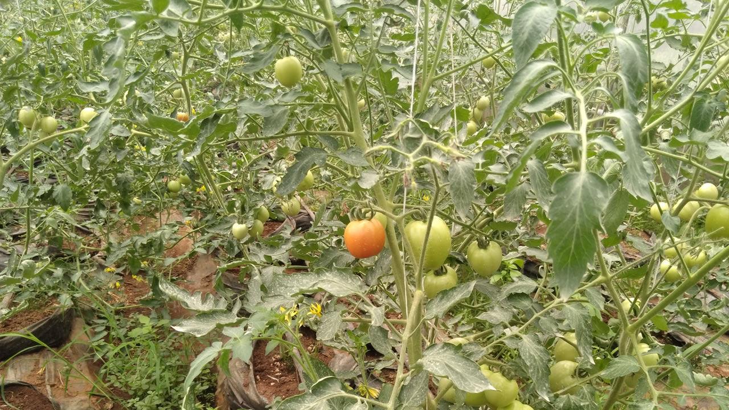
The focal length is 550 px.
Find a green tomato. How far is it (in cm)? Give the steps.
Location: (434, 242)
Edge pixels: (420, 220), (439, 267)
Size in pixels = √((439 − 420)² + (267 − 220)²) = 51 px
Real size ≈ 7.0 cm
Distance = focal length × real size / size in pixels = 550 × 7.0 / 51 = 75.5 cm
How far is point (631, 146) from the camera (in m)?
0.479
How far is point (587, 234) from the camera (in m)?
0.424
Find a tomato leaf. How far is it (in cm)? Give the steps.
Location: (574, 227)
Edge pixels: (564, 297), (582, 171)
Size in pixels = √((582 − 564)² + (297 − 171)²) = 127 px
Real size ≈ 9.9 cm
Distance = focal length × real size / size in pixels = 550 × 9.9 / 127 = 42.9 cm
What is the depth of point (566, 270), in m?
0.436
